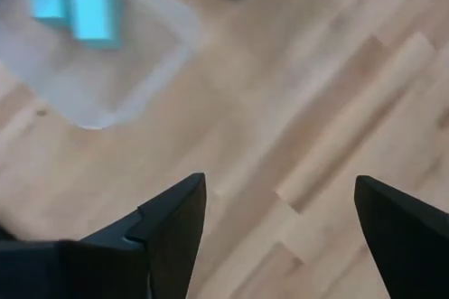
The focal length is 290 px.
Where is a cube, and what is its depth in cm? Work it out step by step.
Pixel: (97, 6)
Endpoints: (72, 11), (120, 11)
Size in pixels = 120 - 72 = 48 px
Physical size ≈ 4.6 cm
Distance from the camera = focal length × physical size / size in pixels = 290 × 4.6 / 48 = 27.8 cm
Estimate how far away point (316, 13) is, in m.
0.351
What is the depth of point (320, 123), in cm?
35.5
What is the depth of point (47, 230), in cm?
30.8
